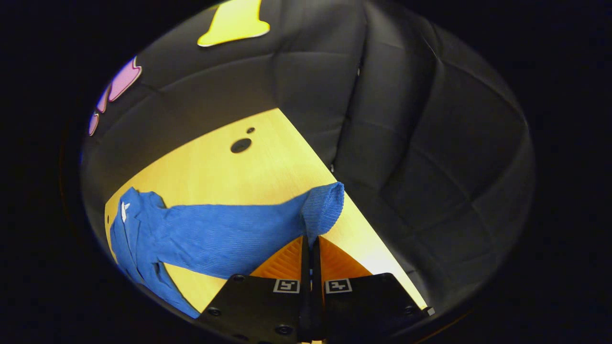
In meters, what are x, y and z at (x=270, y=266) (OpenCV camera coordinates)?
(-0.025, 0.070, 0.085)

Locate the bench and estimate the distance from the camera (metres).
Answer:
[229,162], 0.298 metres

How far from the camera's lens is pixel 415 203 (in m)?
0.40

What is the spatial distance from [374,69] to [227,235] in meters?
0.59

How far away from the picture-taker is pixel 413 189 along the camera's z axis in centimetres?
40.9

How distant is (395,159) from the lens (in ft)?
1.54

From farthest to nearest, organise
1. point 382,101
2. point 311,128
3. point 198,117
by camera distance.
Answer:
point 311,128
point 382,101
point 198,117

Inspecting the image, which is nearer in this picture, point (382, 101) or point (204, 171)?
point (204, 171)

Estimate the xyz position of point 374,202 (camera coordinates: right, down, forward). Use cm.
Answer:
(27.7, 12.3, 57.6)

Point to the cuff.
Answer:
(325, 205)

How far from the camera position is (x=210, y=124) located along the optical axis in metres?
0.38

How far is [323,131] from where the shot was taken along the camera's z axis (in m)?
0.55

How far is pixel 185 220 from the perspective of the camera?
18.6cm

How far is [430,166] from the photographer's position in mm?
337

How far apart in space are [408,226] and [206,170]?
24.42 inches

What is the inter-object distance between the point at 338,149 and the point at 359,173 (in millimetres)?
139

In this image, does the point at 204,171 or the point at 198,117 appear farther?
the point at 198,117

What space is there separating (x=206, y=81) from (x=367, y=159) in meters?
0.60

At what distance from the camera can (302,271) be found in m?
0.08
